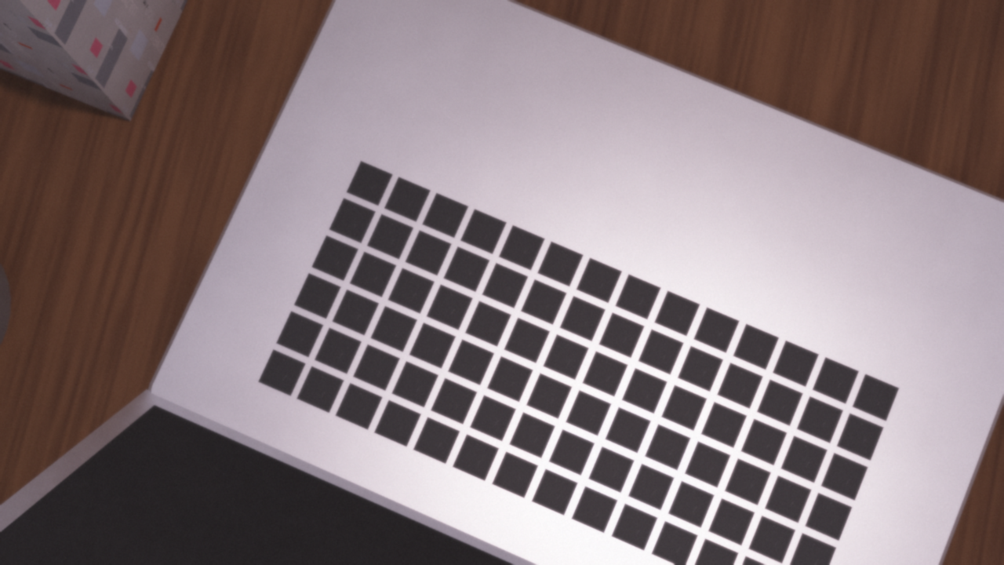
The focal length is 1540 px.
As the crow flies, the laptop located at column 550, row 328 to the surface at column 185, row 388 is 166 mm.
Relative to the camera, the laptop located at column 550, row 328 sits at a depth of 690 mm.
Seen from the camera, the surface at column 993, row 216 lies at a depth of 695 mm.
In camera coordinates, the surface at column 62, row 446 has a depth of 697 mm.
